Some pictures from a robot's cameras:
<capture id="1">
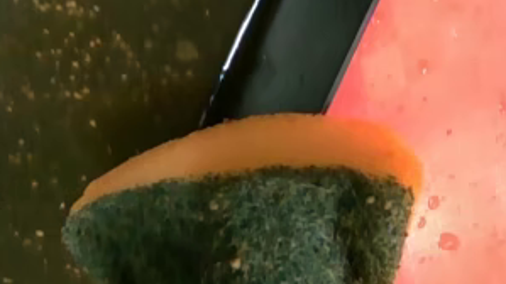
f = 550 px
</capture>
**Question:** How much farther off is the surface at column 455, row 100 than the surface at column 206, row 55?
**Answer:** How much farther the surface at column 455, row 100 is than the surface at column 206, row 55 from the camera: 2.9 centimetres.

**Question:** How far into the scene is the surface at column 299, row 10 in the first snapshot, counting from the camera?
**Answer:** Judging by eye, the surface at column 299, row 10 in the first snapshot is 11.9 centimetres from the camera.

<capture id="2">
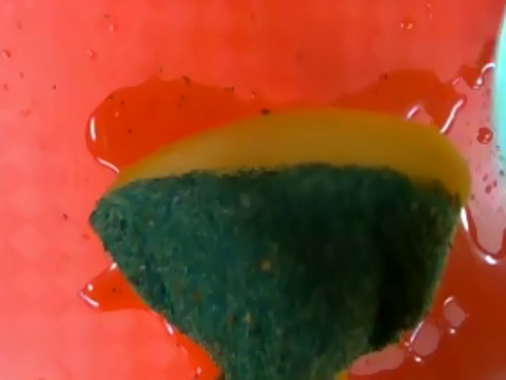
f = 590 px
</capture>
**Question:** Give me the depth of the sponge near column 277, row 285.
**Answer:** The sponge near column 277, row 285 lies at roughly 7.4 centimetres from the camera.

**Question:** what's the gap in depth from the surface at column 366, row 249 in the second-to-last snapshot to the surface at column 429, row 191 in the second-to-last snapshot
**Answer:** Seen from the camera, the surface at column 429, row 191 in the second-to-last snapshot lies further off than the surface at column 366, row 249 in the second-to-last snapshot by about 8.3 centimetres.

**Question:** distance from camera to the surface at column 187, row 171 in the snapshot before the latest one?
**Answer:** The estimated depth of the surface at column 187, row 171 in the snapshot before the latest one from the camera is 8.4 centimetres.

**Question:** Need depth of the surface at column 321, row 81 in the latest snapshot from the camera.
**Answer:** From the lens, the surface at column 321, row 81 in the latest snapshot is about 26.6 centimetres away.

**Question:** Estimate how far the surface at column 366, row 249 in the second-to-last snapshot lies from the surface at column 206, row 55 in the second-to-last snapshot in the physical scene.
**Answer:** Measured in 3D, the distance from the surface at column 206, row 55 in the second-to-last snapshot to the surface at column 366, row 249 in the second-to-last snapshot is 6.8 centimetres.

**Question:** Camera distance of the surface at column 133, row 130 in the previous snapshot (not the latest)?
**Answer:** Measured from the camera, the surface at column 133, row 130 in the previous snapshot (not the latest) is 12.8 centimetres away.

